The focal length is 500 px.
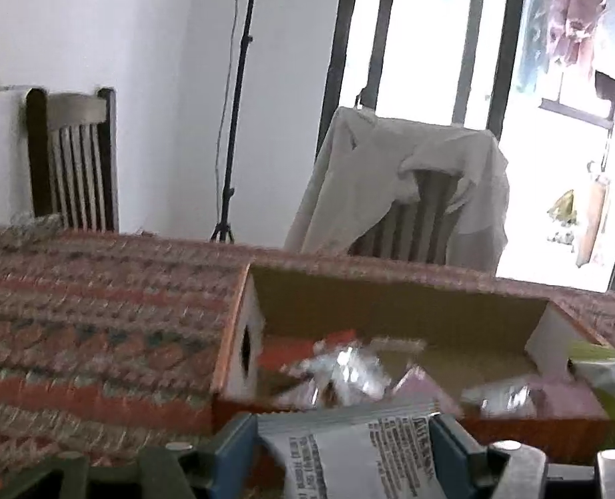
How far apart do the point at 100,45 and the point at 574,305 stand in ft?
3.84

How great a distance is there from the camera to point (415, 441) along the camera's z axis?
13.5cm

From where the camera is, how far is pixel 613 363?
0.20 meters

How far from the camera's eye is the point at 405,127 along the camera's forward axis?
50.26 inches

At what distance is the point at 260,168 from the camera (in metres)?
2.01

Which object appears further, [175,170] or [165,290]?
[175,170]

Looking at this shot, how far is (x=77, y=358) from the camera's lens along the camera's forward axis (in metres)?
0.40

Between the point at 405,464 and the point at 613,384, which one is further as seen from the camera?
the point at 613,384

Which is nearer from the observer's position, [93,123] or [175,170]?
[93,123]

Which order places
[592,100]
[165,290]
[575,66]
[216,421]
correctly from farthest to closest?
[592,100]
[575,66]
[165,290]
[216,421]

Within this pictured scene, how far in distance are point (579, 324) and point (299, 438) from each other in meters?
0.41

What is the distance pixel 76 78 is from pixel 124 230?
602mm

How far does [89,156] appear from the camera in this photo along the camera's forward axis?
108.9cm

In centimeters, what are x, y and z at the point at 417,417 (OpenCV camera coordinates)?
(3.3, 5.0, 14.2)

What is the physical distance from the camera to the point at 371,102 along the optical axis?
2.05m

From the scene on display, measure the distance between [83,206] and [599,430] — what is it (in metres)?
1.07

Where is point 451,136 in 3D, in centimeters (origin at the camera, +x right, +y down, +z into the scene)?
(37.6, -30.6, 126.4)

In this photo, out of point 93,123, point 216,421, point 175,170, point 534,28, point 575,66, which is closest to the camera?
point 216,421

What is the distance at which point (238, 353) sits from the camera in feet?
1.13

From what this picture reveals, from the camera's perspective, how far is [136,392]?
0.37 m

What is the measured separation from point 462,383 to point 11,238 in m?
0.66

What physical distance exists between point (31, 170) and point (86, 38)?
380 mm

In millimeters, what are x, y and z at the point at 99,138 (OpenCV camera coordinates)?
(-517, -285, 1150)
